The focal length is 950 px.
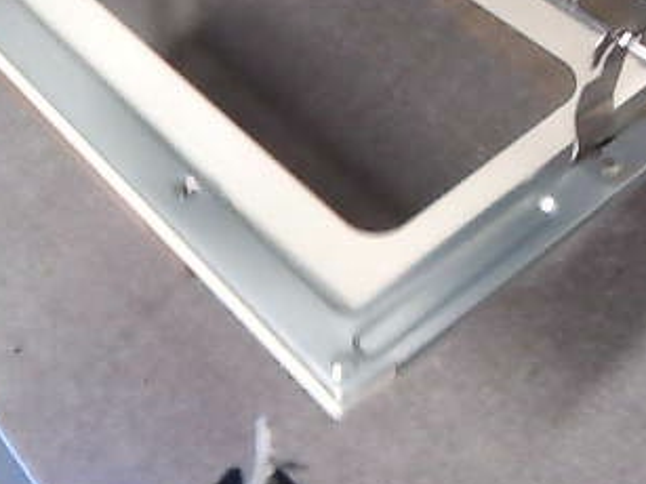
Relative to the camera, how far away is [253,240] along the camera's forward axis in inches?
10.37

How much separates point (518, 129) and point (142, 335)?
162 millimetres

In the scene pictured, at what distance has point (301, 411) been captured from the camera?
338mm

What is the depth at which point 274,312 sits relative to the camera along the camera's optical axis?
255 millimetres

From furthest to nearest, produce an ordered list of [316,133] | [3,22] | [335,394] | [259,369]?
[316,133] → [259,369] → [3,22] → [335,394]

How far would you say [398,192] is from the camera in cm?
35.6

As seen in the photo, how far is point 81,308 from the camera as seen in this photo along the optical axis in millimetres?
381

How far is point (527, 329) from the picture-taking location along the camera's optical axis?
324 millimetres

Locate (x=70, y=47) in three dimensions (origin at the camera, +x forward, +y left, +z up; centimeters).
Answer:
(29.5, 7.8, 6.0)

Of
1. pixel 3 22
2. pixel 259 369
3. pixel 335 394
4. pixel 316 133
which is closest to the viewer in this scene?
pixel 335 394

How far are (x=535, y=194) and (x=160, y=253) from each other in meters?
0.161

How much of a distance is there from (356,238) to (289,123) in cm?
12.6

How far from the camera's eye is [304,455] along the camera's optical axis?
0.332m

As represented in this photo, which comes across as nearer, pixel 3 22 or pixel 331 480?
pixel 3 22

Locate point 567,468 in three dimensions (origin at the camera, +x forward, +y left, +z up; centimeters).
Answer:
(30.5, -7.8, -7.3)

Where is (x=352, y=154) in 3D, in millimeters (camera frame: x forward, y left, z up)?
(367, -11, 33)

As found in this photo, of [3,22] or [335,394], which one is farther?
[3,22]

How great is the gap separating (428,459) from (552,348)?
0.182ft

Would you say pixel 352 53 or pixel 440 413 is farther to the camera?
pixel 352 53

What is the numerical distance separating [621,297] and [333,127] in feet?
0.411

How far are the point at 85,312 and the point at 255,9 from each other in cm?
14.5

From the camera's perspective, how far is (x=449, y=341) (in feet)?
1.087

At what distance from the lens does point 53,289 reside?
38.7 cm
